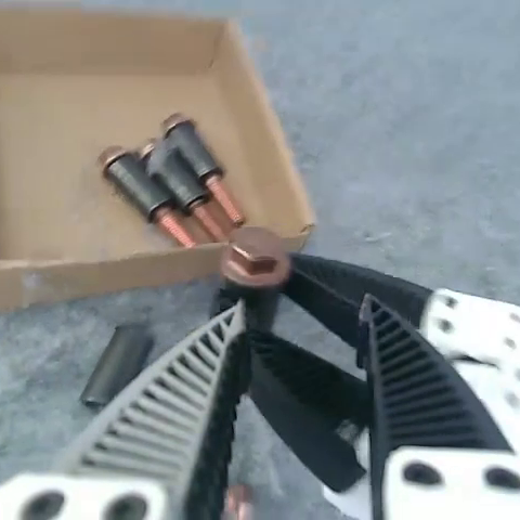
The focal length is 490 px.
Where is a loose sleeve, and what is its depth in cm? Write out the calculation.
Pixel: (117, 364)
Edge pixels: (97, 409), (142, 323)
Size in pixels = sqrt((142 - 97)^2 + (409 - 323)^2) = 97 px
Physical size ≈ 4.1 cm
Depth = focal length * physical size / size in pixels = 490 * 4.1 / 97 = 20.7 cm
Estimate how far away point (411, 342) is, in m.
0.108
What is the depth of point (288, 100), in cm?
31.9
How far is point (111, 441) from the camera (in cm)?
8.4
